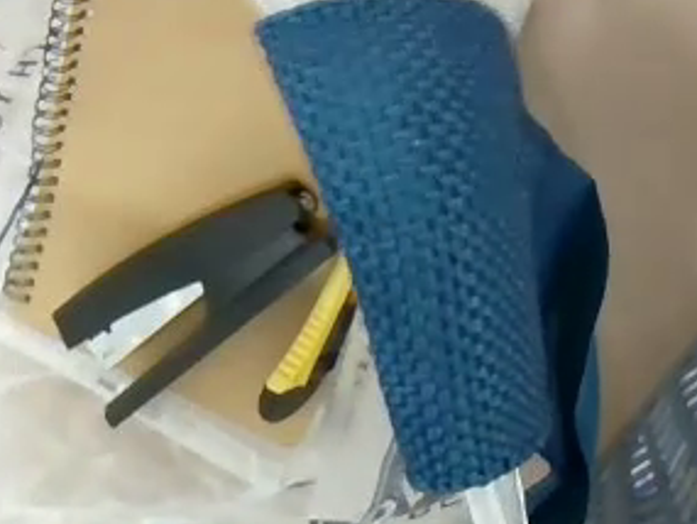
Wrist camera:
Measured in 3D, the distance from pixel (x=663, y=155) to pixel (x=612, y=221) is 3 centimetres.
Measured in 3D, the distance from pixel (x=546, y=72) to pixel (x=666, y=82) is 5 centimetres.
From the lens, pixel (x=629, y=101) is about 33 centimetres away.
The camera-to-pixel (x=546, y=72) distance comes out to 33 centimetres.
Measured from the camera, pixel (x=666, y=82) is 32 centimetres away.
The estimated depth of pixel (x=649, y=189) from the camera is 33 centimetres.
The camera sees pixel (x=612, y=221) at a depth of 33 centimetres.
